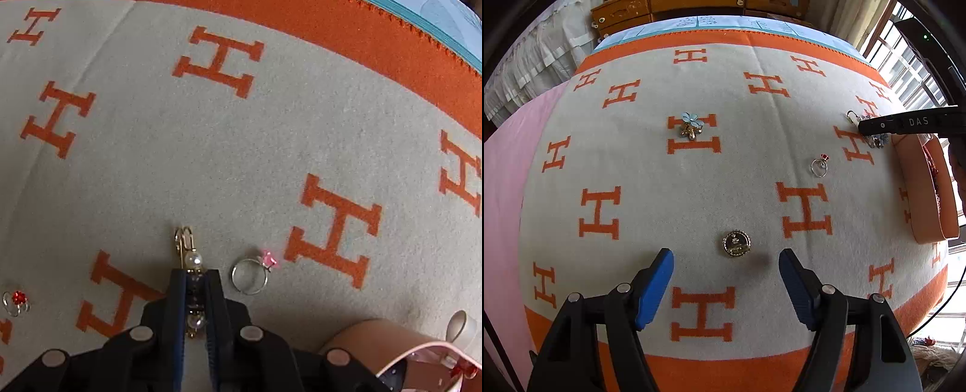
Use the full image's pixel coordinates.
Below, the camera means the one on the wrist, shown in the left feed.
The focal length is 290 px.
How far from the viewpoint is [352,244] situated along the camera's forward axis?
0.14 metres

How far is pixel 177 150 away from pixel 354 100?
0.11m

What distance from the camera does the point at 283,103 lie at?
5.89 inches

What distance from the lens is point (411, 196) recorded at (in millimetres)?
143

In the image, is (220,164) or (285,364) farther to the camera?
(220,164)

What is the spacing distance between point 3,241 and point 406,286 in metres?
0.23

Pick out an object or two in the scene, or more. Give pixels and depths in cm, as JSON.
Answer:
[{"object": "gold pearl brooch pin", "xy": [190, 250], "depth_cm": 12.9}, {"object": "pink stone", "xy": [251, 273], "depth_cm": 13.0}]

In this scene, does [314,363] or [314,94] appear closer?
[314,363]

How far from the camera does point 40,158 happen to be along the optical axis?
136 mm

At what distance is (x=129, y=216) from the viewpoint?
0.13 meters

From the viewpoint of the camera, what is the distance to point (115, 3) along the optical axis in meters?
0.17

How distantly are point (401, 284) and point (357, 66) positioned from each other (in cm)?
13.2

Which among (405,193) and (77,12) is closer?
(405,193)

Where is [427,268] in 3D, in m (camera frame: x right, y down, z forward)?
(0.110, 0.040, 0.135)

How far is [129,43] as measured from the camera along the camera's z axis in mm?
155

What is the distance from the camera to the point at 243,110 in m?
0.15

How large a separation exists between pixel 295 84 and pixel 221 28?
2.38 inches

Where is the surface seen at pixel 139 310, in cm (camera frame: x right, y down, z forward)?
(-4.8, 5.6, 12.3)
